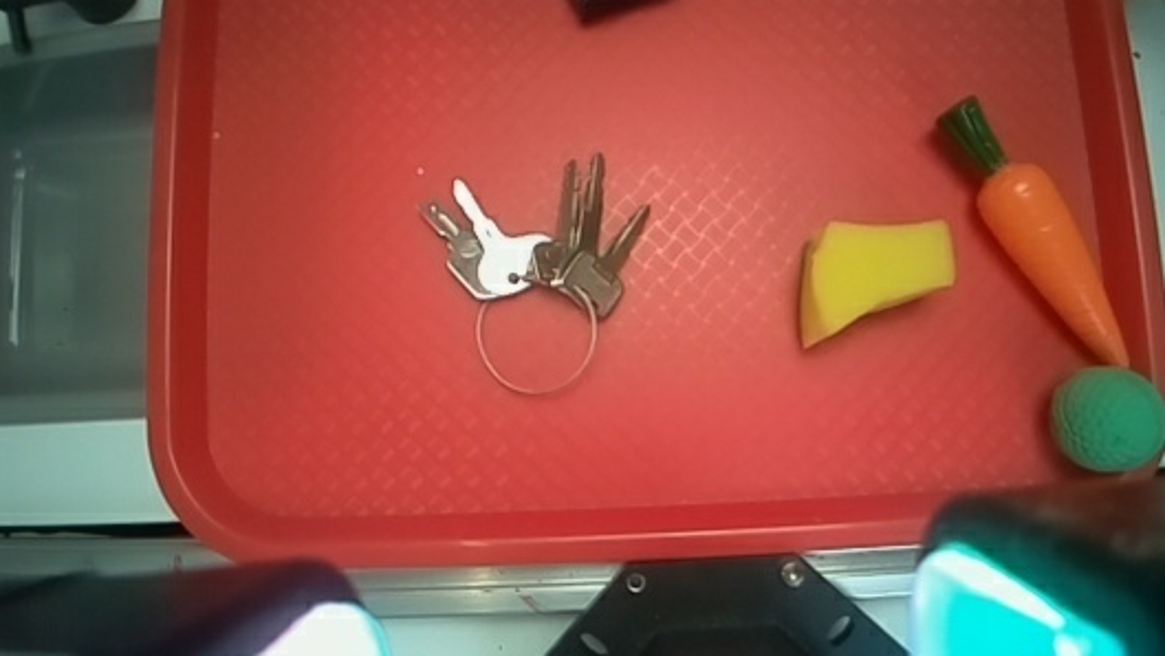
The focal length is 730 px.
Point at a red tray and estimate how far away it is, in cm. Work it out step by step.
Pixel: (320, 450)
Endpoints: (153, 210), (1146, 185)
Size in pixels = sqrt((1146 - 153)^2 + (210 - 185)^2) = 993 px
Real size ≈ 40.5 cm
Depth = focal length * real size / size in pixels = 730 * 40.5 / 993 = 29.8 cm
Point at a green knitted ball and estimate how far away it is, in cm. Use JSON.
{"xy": [1111, 419], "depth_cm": 26.0}
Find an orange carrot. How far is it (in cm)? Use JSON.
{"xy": [1042, 245], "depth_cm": 27.6}
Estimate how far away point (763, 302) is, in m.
0.294
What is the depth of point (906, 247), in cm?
26.8
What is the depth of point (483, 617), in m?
0.283
